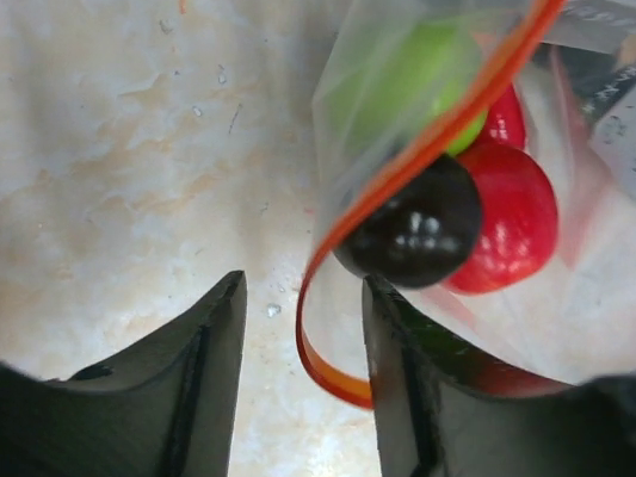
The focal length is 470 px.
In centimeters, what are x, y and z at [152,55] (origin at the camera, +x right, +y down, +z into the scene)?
(-9.0, -9.9, 24.6)

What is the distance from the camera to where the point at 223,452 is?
0.382ft

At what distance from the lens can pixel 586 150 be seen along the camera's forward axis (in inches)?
15.64

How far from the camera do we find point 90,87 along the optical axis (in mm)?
235

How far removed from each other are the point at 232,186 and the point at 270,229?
36mm

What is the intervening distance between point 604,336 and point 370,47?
0.350 m

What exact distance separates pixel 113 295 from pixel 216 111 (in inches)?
4.67

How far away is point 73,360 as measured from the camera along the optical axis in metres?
0.252

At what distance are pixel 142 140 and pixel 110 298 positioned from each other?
0.294 feet

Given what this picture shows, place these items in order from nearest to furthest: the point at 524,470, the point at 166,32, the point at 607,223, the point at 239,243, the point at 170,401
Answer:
the point at 524,470 → the point at 170,401 → the point at 166,32 → the point at 239,243 → the point at 607,223

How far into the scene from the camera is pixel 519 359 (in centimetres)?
39.9

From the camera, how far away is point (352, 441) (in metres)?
0.339

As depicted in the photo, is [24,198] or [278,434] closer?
[24,198]

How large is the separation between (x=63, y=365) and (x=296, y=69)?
21.6 centimetres

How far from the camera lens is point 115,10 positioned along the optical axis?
235 mm

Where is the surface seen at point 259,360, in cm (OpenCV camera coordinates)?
(-3.8, 7.8, 29.9)

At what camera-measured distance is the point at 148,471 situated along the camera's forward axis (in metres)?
0.065

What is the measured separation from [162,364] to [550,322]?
40.4 centimetres

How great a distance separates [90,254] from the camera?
24.7 cm

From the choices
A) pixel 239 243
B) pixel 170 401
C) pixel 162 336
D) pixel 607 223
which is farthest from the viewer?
pixel 607 223

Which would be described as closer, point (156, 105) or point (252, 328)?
point (156, 105)

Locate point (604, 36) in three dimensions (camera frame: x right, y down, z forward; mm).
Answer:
(173, -123, 282)

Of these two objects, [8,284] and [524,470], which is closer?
[524,470]
